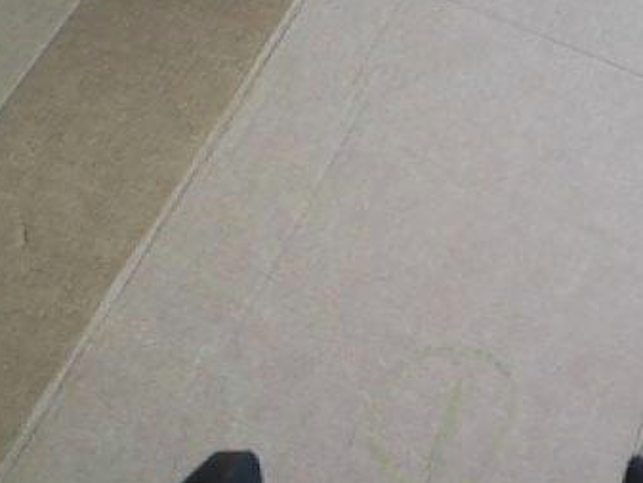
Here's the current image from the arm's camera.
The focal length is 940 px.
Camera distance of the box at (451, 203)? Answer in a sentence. In this image, the depth of the box at (451, 203) is roughly 35.8 centimeters.
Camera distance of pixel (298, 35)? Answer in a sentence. In this image, the depth of pixel (298, 35) is roughly 40.4 centimeters.
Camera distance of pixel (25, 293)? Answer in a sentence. In this image, the depth of pixel (25, 293) is roughly 35.6 centimeters.
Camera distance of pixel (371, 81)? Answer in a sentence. In this image, the depth of pixel (371, 81) is roughly 38.9 centimeters.
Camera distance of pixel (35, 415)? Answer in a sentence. In this image, the depth of pixel (35, 415) is roughly 33.3 centimeters.
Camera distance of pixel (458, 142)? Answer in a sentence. In this image, the depth of pixel (458, 142) is roughly 37.1 centimeters.
